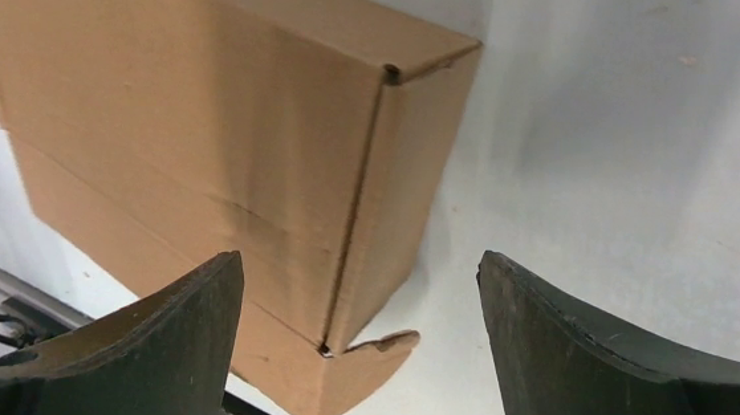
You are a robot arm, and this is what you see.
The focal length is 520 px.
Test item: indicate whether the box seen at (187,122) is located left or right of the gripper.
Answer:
left
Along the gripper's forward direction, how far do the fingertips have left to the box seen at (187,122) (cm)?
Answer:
4.6 cm
